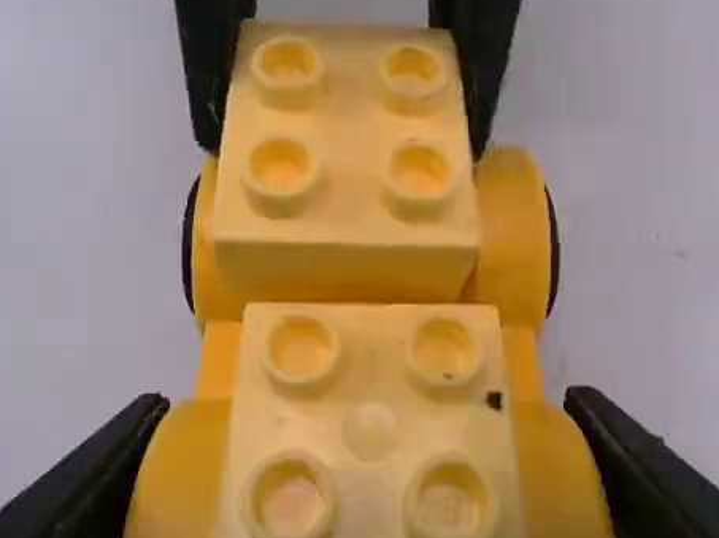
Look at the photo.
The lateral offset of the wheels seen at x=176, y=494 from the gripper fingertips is 2.2 centimetres to the left.
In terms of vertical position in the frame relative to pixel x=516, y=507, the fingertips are further up.
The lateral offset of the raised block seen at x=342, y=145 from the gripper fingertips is 0.4 centimetres to the left.
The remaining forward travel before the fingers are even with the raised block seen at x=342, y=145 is 0.6 centimetres.
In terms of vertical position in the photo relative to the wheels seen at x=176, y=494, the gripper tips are further up.
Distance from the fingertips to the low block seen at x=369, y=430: 2.9 centimetres.
